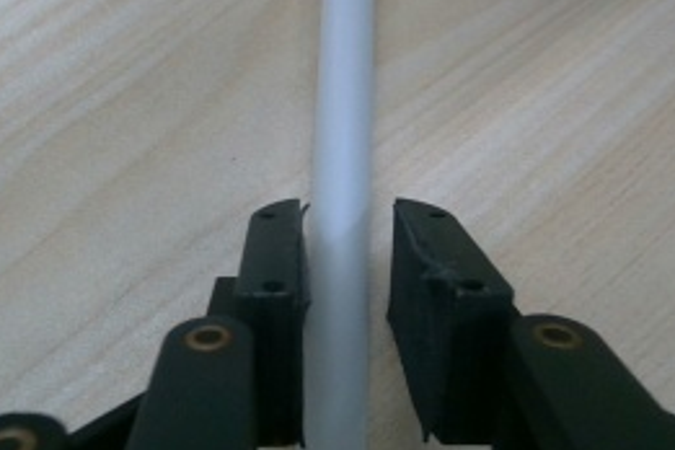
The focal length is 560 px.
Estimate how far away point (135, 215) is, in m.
0.119
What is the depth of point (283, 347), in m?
0.073
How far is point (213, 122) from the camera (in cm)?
12.7
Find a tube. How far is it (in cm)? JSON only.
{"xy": [342, 96], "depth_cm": 11.6}
